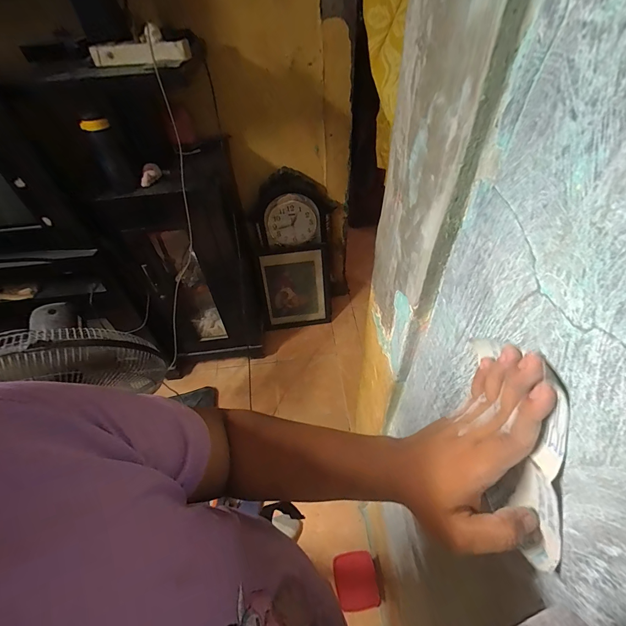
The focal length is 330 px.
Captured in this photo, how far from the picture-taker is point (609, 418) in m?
0.17

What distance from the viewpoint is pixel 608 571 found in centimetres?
17.8

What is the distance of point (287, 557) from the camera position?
339 mm

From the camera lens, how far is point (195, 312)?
56.84 inches

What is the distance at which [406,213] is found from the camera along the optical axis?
1.292 ft

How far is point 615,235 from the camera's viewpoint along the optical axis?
0.15 meters

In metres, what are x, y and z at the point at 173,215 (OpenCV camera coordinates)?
(-0.435, -0.305, 1.035)

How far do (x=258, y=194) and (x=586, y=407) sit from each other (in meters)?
1.38

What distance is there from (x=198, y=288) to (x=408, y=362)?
3.873ft

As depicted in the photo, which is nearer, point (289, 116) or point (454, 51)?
point (454, 51)

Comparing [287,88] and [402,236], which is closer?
[402,236]

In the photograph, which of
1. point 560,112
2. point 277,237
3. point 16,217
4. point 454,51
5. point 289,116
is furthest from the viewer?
point 277,237

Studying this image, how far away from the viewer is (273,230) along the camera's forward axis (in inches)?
59.78

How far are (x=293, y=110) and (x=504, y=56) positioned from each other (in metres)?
1.20

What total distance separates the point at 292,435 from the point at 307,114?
4.194ft

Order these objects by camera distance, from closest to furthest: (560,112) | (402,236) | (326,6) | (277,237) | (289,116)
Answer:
1. (560,112)
2. (402,236)
3. (326,6)
4. (289,116)
5. (277,237)

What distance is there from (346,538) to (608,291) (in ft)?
4.25

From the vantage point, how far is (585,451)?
18.5cm

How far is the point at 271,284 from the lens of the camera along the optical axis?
168.9 cm

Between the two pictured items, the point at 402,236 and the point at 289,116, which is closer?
the point at 402,236

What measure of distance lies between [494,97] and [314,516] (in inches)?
53.87

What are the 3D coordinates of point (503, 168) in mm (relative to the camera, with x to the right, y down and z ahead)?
(133, -102, 233)

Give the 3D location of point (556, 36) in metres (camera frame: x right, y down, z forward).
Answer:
(0.130, -0.147, 0.177)
